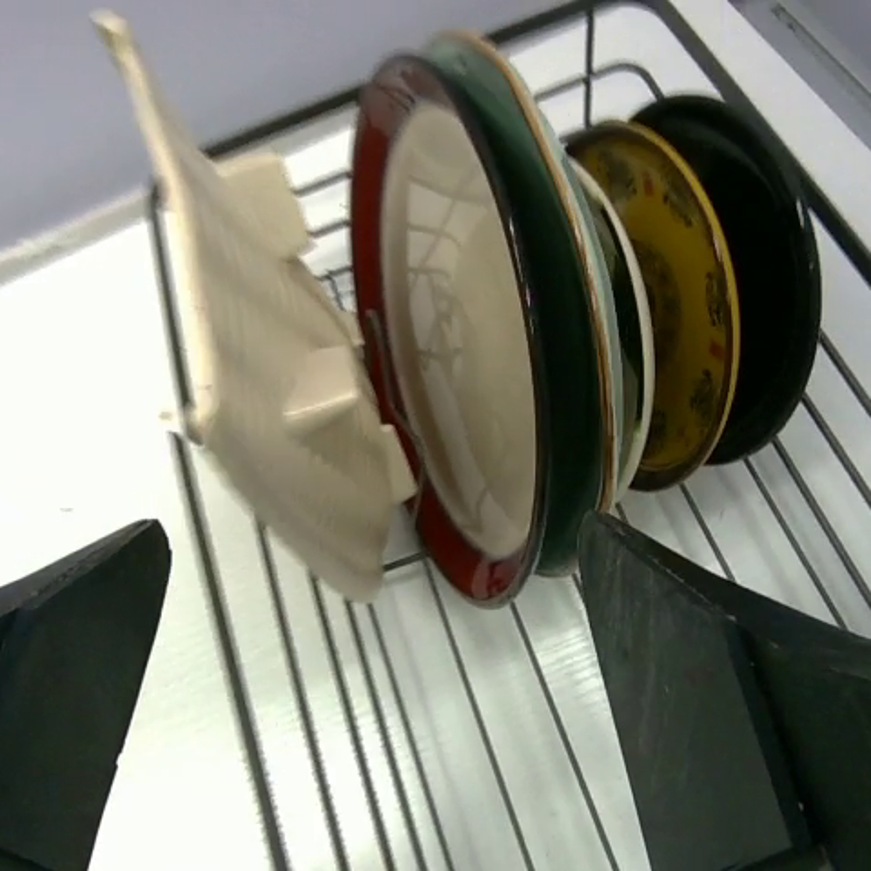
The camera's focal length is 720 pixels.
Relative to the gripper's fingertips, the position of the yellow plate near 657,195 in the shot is higher.
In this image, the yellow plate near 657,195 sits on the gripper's right.
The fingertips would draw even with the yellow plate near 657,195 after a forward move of 16.2 cm.
